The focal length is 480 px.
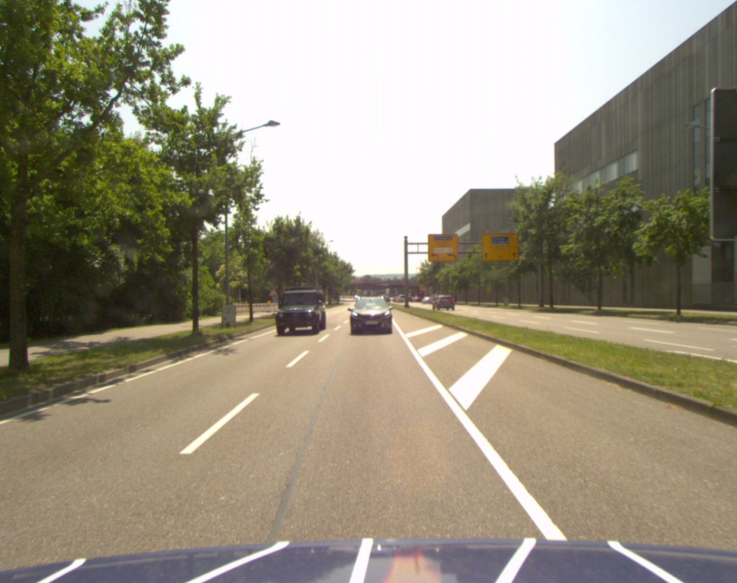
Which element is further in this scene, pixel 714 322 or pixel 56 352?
pixel 714 322

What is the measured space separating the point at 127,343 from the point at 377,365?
10.7 m

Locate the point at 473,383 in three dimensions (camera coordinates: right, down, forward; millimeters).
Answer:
(1922, 1687, 8766)

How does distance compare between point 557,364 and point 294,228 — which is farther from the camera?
point 294,228

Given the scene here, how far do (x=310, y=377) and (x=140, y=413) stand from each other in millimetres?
3524

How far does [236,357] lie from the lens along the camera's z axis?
45.2ft

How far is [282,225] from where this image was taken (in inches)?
1527

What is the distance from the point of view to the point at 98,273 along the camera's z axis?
20778mm

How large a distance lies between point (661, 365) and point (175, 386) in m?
9.48

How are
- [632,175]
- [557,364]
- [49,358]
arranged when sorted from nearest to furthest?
1. [557,364]
2. [49,358]
3. [632,175]

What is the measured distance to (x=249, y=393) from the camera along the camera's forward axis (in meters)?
8.50

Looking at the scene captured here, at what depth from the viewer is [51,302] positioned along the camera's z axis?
70.0ft

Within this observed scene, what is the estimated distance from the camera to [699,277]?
37925 mm

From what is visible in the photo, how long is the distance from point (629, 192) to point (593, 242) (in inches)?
204

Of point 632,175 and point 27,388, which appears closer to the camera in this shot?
point 27,388

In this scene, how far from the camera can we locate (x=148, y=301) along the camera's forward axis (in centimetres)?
3374

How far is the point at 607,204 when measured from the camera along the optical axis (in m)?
39.1

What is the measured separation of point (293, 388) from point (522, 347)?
6.58 m

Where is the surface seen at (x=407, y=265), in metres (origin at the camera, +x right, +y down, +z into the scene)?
(4.22, -2.71, 51.94)

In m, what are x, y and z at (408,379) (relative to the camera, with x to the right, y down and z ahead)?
(0.76, 1.72, 9.31)

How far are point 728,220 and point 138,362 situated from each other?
39.8 ft

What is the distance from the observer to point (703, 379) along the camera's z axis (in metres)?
7.81

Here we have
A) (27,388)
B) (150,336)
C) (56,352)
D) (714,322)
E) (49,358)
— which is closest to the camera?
(27,388)
